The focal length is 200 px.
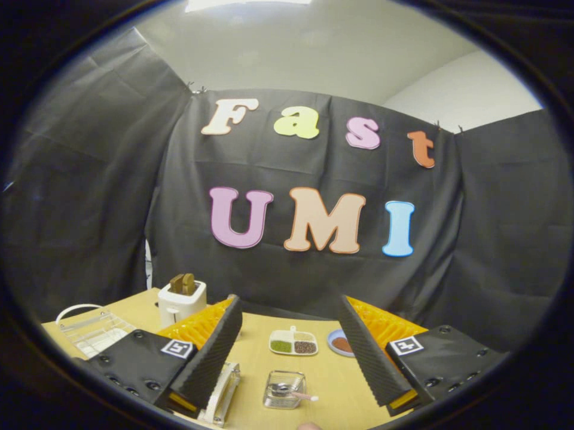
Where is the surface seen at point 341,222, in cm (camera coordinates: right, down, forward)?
(23.5, 3.6, 82.1)

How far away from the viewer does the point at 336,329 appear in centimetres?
55.8

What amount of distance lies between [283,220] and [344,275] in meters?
0.382

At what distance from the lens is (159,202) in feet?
2.802

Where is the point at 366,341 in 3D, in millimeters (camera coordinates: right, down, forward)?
(40, 73, 73)

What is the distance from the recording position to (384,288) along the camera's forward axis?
0.743m

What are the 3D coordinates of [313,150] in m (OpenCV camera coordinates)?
(0.125, -0.357, 0.886)

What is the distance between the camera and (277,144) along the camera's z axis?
0.904m

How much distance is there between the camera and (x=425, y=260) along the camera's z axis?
741 mm

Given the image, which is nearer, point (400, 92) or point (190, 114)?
point (190, 114)

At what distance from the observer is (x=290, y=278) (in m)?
0.801

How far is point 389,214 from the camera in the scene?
0.812m

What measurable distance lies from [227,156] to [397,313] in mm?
1214

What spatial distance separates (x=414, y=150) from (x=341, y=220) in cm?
63.2

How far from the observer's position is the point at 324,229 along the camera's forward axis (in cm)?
82.2

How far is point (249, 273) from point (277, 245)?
0.194 m

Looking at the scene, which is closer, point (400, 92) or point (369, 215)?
point (369, 215)

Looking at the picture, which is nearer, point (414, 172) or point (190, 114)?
point (414, 172)

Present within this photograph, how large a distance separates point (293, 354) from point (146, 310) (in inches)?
22.23

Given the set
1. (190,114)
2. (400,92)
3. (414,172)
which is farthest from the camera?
(400,92)

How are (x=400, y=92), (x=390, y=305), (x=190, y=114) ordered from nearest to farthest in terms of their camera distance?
(x=390, y=305)
(x=190, y=114)
(x=400, y=92)

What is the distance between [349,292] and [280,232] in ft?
1.418

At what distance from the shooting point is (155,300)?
612mm
